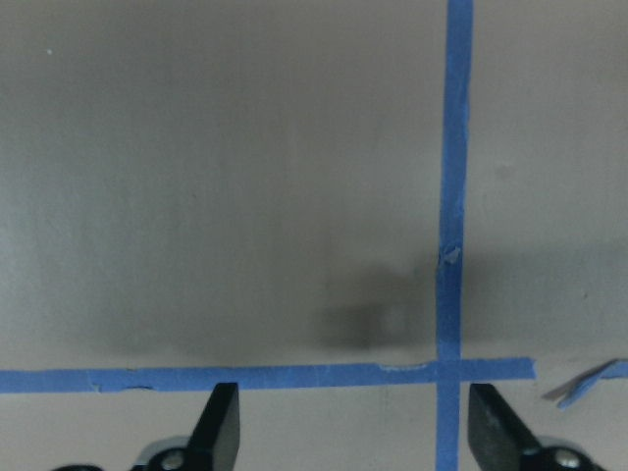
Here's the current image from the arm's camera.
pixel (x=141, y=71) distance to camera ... 17.9 cm.
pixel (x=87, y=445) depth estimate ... 19.6 cm.
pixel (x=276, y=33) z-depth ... 17.8 cm.
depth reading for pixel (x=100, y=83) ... 17.9 cm.
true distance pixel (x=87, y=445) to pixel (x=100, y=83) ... 15.3 cm.
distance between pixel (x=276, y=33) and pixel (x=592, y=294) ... 17.3 cm.
